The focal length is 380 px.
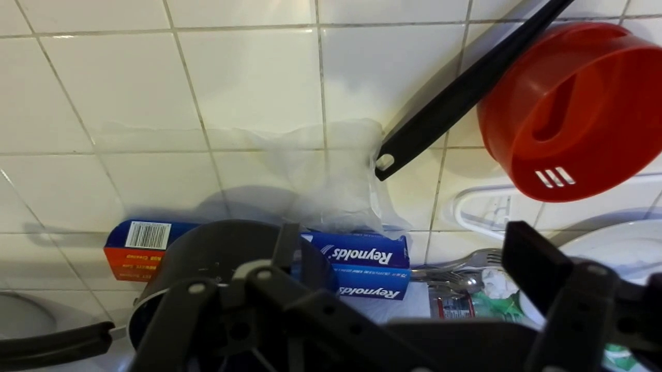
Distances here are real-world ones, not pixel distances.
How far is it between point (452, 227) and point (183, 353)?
0.372 meters

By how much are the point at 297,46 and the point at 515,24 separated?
163mm

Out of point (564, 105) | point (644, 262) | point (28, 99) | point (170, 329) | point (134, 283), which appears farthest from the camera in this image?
point (134, 283)

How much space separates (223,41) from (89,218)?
0.279 metres

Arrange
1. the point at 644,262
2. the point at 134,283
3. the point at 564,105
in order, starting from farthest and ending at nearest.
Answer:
1. the point at 134,283
2. the point at 644,262
3. the point at 564,105

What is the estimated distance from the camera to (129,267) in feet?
1.316

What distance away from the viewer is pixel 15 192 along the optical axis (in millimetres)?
413

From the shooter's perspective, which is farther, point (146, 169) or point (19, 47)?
point (146, 169)

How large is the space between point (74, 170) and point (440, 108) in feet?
1.196

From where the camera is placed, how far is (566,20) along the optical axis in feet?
0.907

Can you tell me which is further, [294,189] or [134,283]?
[134,283]

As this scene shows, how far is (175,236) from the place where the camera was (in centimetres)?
39.3

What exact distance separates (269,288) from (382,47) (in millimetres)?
239

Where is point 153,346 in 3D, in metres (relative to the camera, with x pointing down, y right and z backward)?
(0.036, -0.041, -0.086)

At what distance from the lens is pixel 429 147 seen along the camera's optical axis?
353mm

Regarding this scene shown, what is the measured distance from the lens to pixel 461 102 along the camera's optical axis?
28.8 centimetres

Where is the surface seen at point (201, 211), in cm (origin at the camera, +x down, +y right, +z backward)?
(2.5, -14.5, -41.9)

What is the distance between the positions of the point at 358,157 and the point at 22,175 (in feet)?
1.152

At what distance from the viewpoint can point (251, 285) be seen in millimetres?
110

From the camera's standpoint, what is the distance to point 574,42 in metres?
0.248

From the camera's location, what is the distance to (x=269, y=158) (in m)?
0.370

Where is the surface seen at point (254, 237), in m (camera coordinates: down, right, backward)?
(0.042, -0.069, -0.328)

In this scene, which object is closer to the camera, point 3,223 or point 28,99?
point 28,99
